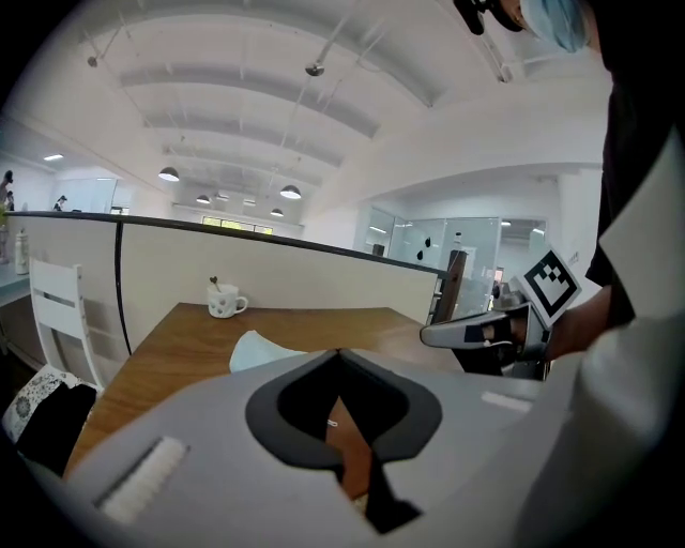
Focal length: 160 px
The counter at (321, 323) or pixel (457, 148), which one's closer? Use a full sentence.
Looking at pixel (457, 148) and the counter at (321, 323), what sits nearer the lens is the counter at (321, 323).
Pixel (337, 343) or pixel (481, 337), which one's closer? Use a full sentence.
Looking at pixel (481, 337) and pixel (337, 343), what sits nearer the lens is pixel (481, 337).
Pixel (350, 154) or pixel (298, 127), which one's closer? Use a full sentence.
Looking at pixel (298, 127) and pixel (350, 154), what sits nearer the lens is pixel (298, 127).
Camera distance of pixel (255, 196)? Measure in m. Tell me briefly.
The distance from the camera to pixel (255, 196) is 5.10 meters.
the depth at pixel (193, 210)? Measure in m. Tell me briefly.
The z-distance from the camera to pixel (193, 210) is 4.17 meters.
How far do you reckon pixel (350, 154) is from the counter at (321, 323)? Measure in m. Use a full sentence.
The segment joining pixel (350, 154) and the counter at (321, 323) has a length of 4.56 meters.
